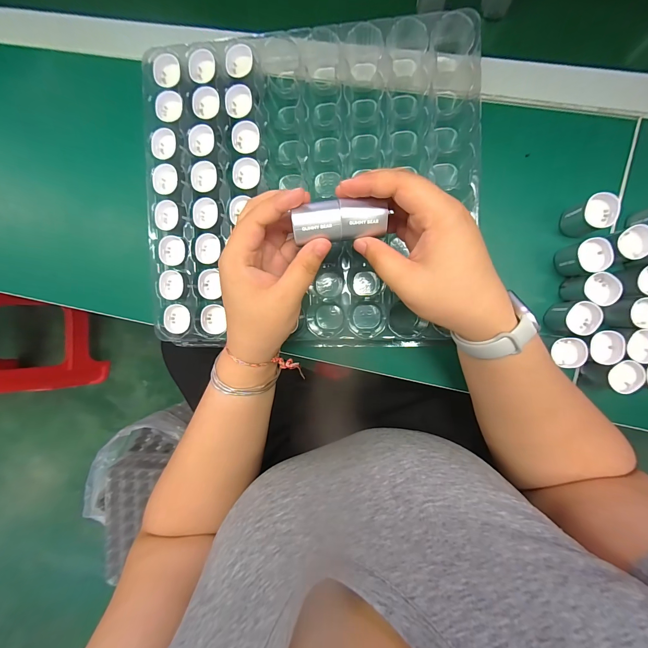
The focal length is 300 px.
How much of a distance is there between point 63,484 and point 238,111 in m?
1.611

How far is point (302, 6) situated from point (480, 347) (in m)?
1.638

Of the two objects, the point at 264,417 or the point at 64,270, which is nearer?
the point at 264,417

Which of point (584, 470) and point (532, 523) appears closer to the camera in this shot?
point (532, 523)

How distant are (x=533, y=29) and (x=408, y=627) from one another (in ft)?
4.809

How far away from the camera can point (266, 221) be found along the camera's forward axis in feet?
0.713

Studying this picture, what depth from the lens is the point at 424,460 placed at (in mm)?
222

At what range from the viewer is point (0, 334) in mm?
1130

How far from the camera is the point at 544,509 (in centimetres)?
24.4

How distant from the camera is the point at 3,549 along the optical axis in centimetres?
131.9

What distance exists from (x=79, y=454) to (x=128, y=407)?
28.5cm

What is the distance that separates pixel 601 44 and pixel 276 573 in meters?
1.401

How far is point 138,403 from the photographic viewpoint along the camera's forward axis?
3.970 ft

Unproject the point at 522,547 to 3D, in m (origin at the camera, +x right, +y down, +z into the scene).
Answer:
(0.111, 0.124, 0.164)

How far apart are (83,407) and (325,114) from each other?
4.447 feet

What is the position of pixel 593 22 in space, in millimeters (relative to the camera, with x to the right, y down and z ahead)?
(752, -841, 826)

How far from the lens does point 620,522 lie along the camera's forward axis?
190 millimetres

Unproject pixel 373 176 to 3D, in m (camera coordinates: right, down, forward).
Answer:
(0.033, -0.096, 0.195)

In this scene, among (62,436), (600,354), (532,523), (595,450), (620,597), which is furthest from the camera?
(62,436)

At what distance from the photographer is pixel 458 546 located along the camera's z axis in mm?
169

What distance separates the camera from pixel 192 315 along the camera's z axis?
31.7 cm

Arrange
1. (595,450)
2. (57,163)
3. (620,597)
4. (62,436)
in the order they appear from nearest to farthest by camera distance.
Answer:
(620,597)
(595,450)
(57,163)
(62,436)

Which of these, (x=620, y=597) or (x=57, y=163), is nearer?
(x=620, y=597)
